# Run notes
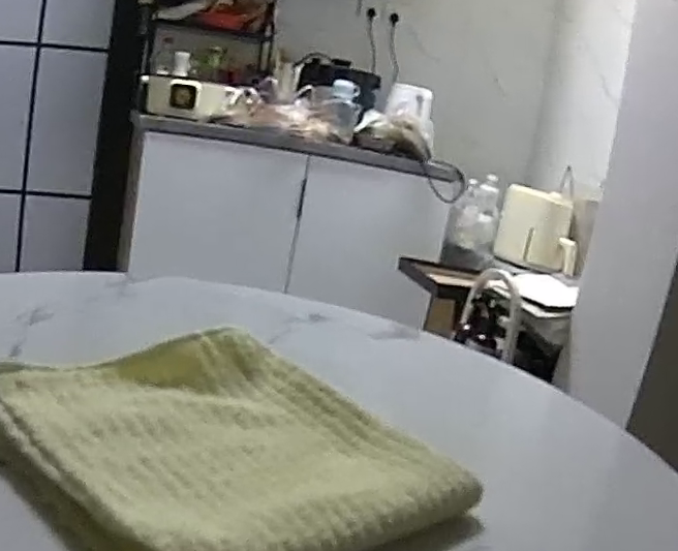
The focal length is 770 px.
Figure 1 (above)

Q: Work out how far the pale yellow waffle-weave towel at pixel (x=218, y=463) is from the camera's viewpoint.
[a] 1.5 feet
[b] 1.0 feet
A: [b] 1.0 feet
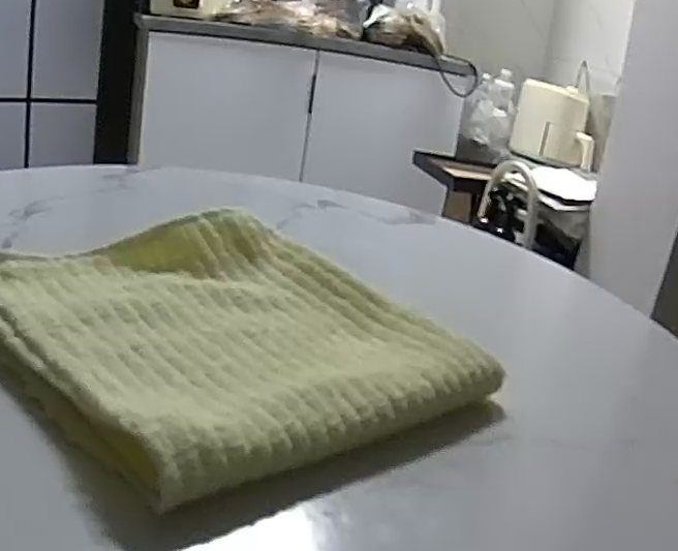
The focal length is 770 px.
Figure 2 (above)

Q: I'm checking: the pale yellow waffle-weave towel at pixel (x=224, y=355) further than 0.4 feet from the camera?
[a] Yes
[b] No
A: [a] Yes
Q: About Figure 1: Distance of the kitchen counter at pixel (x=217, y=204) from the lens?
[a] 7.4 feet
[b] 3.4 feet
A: [a] 7.4 feet
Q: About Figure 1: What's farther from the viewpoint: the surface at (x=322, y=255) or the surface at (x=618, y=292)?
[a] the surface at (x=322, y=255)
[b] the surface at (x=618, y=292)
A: [a] the surface at (x=322, y=255)
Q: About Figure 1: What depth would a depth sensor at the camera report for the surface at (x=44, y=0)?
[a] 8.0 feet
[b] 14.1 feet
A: [a] 8.0 feet
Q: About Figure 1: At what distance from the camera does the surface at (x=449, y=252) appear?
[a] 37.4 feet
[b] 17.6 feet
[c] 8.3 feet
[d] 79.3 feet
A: [c] 8.3 feet
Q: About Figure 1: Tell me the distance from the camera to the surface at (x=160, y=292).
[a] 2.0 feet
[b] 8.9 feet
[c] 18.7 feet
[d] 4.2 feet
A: [a] 2.0 feet
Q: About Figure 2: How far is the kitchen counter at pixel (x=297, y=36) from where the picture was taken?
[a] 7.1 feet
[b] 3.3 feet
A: [a] 7.1 feet
